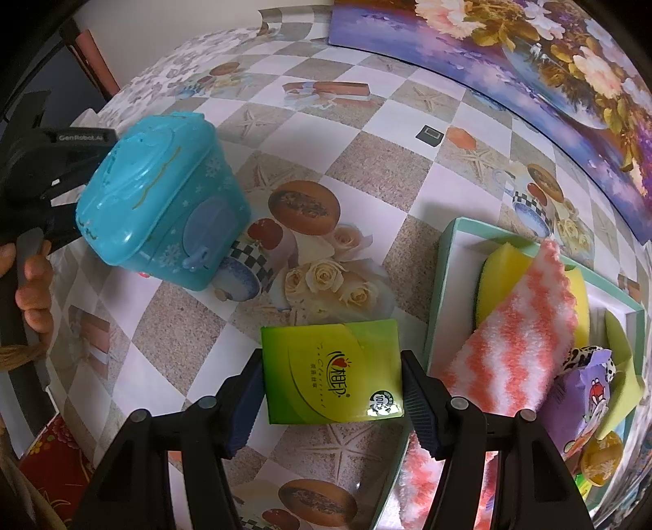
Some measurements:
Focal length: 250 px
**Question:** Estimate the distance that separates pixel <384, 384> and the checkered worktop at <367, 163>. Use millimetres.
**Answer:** 153 millimetres.

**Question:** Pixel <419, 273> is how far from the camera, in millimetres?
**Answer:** 149 millimetres.

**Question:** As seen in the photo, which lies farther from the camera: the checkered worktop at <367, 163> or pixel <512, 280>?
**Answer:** The checkered worktop at <367, 163>.

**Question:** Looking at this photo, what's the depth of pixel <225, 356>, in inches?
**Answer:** 5.6 inches.

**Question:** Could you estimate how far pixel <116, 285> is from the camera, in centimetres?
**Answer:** 15.6 centimetres.

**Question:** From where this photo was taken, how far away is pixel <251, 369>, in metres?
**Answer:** 0.096 metres.

